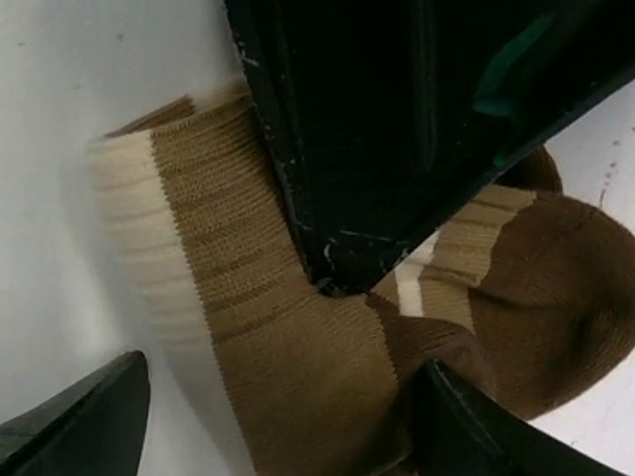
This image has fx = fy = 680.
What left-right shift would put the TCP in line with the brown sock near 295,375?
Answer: 0.4 cm to the right
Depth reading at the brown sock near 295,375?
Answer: 13.3 cm
